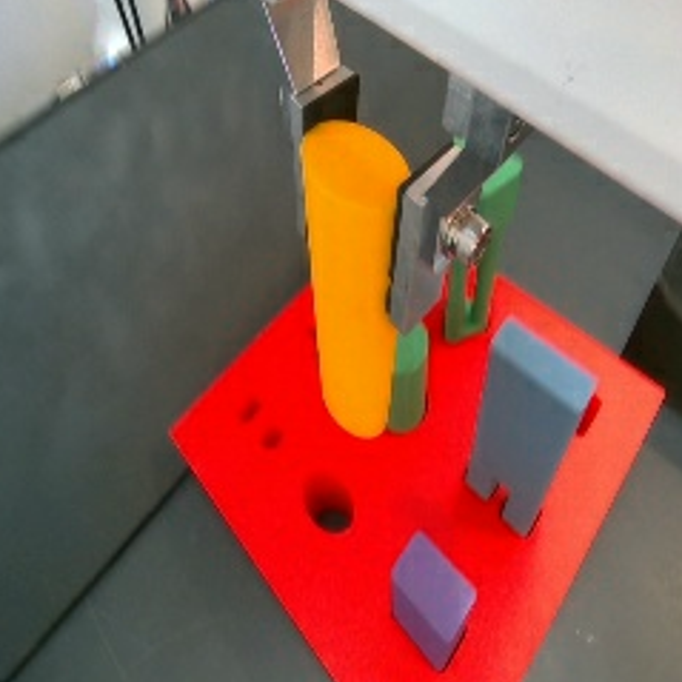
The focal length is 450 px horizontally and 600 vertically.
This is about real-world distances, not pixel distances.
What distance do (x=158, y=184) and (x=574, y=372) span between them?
0.296m

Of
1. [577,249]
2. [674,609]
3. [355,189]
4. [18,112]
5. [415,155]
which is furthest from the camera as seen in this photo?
[18,112]

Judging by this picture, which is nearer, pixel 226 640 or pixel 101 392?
pixel 226 640

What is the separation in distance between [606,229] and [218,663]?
1.393 feet

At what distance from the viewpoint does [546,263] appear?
40.6cm

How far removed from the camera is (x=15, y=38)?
679 millimetres

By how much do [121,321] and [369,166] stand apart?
0.258 m

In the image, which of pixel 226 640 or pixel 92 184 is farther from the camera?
pixel 92 184

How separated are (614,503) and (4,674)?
1.343ft

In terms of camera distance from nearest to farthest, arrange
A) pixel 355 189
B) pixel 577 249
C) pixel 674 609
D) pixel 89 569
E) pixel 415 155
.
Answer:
pixel 355 189 < pixel 674 609 < pixel 89 569 < pixel 577 249 < pixel 415 155

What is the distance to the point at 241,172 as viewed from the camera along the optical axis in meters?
0.365

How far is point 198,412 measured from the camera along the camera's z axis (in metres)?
0.311

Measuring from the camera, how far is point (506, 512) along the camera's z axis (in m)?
0.246

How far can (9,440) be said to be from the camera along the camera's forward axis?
286 mm

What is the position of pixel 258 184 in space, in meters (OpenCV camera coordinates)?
(-0.069, -0.098, 0.372)

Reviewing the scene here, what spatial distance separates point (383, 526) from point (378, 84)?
316 millimetres

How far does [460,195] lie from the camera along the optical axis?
0.359ft

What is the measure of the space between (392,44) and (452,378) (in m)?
0.274

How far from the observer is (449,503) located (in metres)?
0.261

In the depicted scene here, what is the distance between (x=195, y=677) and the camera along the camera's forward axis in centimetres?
27.6

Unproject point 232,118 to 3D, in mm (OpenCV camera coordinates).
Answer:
(-88, -136, 363)

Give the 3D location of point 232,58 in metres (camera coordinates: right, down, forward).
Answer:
(-0.089, -0.173, 0.365)

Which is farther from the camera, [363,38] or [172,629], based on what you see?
[363,38]
